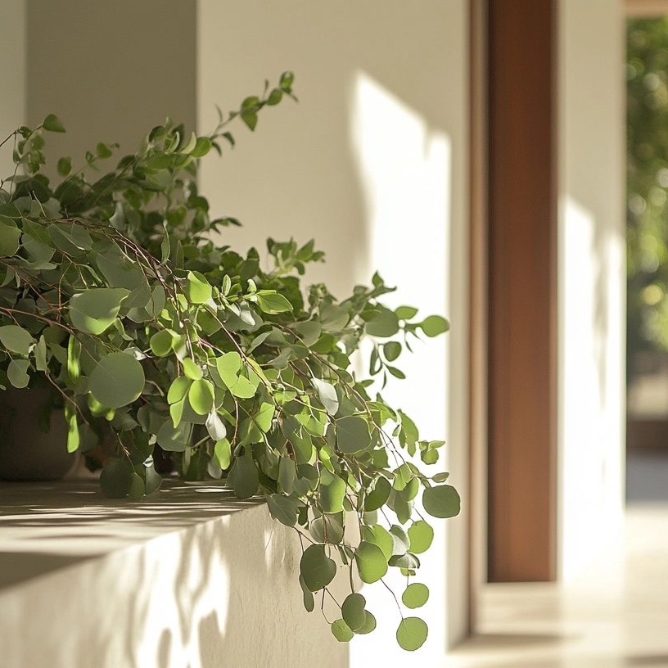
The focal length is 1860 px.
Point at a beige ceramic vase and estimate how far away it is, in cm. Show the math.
Location: (29, 437)
Edges: (17, 389), (38, 480)
Span in pixels = √((38 − 17)² + (480 − 389)²) = 93 px
Physical span ≈ 13.0 cm
Depth = focal length × physical span ÷ span in pixels = 1860 × 13.0 ÷ 93 = 260.0 cm
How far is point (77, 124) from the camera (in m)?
2.929
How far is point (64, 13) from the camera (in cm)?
293.8
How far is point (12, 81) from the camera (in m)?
2.944
